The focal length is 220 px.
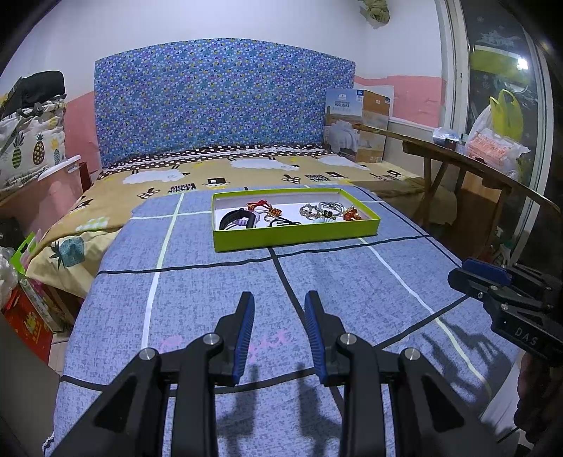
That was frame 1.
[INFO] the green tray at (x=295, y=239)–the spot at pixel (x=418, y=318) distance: 20 cm
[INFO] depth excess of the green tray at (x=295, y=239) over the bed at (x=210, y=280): 7 cm
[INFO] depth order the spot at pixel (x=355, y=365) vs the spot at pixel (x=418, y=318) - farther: the spot at pixel (x=418, y=318)
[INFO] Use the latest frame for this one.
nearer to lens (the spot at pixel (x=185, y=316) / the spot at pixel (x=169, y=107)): the spot at pixel (x=185, y=316)
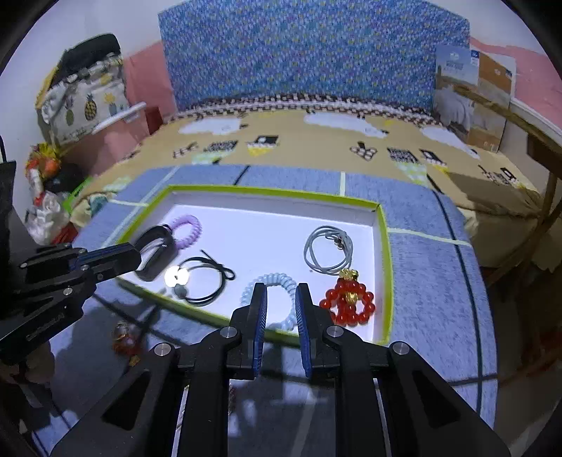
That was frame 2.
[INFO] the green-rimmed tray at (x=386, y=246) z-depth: 17 cm
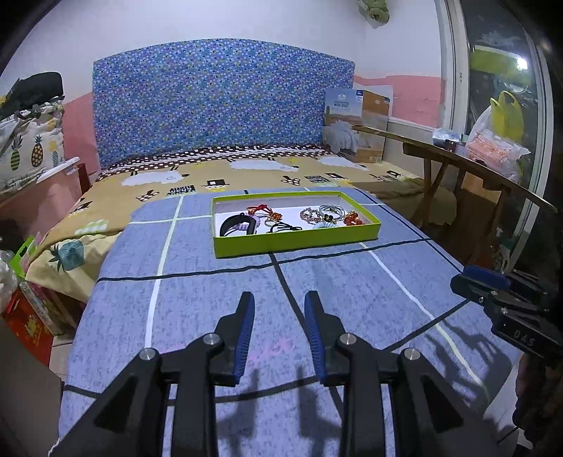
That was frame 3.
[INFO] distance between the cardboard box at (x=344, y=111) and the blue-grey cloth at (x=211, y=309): 149 cm
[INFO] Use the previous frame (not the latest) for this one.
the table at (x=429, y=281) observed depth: 17 cm
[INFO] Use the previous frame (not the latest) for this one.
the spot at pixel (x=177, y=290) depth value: 18 cm
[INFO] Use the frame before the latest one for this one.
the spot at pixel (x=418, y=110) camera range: 95 cm
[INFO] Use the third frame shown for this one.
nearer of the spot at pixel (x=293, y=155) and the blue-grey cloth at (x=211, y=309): the blue-grey cloth at (x=211, y=309)
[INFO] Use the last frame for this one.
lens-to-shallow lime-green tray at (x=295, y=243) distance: 31 cm
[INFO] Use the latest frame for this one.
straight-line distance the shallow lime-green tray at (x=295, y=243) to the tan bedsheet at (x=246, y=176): 64 cm
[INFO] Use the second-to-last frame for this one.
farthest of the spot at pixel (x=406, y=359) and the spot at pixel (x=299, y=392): the spot at pixel (x=299, y=392)
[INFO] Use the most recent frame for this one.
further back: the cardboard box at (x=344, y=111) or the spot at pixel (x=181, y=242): the cardboard box at (x=344, y=111)
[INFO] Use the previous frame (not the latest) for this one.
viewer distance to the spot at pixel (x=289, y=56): 90 cm
